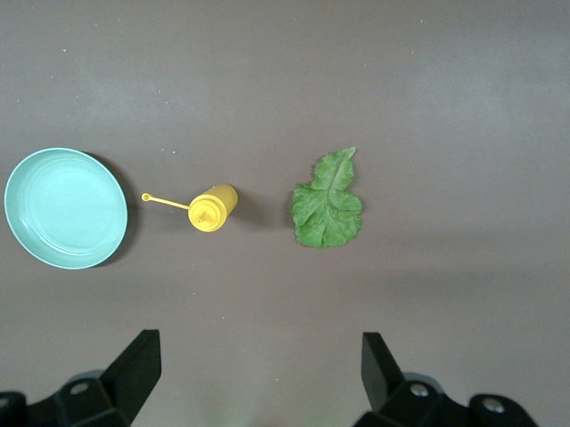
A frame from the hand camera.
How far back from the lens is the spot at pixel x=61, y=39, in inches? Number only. 20.7
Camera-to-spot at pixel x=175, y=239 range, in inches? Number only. 22.8
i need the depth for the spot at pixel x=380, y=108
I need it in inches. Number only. 21.0
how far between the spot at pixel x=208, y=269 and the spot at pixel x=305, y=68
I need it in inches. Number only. 14.3
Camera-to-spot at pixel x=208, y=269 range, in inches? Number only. 23.2
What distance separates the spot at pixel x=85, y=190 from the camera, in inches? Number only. 22.1
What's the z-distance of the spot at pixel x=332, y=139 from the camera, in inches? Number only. 21.4
